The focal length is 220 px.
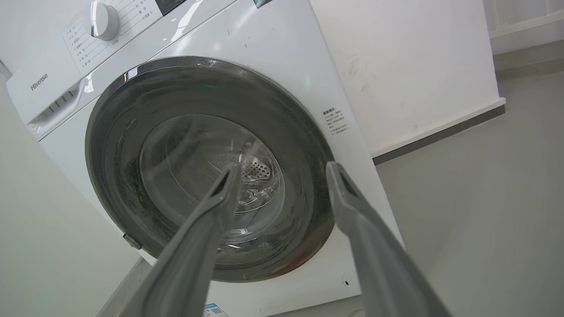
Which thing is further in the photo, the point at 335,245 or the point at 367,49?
the point at 367,49

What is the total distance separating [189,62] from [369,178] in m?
0.337

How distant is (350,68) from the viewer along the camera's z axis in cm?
78.2

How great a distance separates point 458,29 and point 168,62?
859 mm

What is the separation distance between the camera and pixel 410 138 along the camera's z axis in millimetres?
867

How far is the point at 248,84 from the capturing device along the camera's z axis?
12.13 inches

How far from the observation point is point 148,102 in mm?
363

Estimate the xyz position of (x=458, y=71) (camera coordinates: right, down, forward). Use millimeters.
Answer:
(613, -298, 731)

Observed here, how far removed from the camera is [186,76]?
1.071ft

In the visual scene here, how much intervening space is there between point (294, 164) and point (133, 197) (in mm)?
343

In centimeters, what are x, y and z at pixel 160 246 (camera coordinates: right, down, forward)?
(-26.6, 19.9, 47.8)

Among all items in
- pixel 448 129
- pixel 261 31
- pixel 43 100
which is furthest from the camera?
pixel 448 129

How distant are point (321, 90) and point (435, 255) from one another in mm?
547

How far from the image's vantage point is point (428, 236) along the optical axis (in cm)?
60.9

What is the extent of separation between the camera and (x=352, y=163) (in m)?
0.360

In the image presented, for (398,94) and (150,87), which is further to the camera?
(398,94)

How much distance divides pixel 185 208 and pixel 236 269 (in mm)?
187

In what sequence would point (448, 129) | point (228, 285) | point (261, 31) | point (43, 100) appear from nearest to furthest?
1. point (261, 31)
2. point (43, 100)
3. point (228, 285)
4. point (448, 129)

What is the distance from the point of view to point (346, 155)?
0.355 m

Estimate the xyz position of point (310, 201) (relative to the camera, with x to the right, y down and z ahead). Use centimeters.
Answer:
(5.2, 7.7, 38.1)

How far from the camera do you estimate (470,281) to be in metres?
0.471

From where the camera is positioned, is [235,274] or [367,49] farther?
[367,49]

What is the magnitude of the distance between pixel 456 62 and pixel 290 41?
0.732 m
